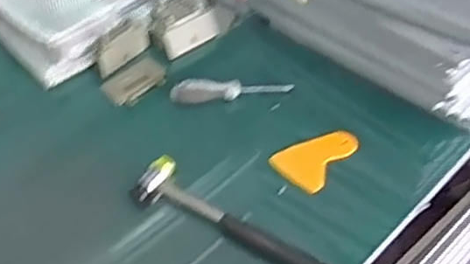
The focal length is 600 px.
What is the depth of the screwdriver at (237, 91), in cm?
81.8
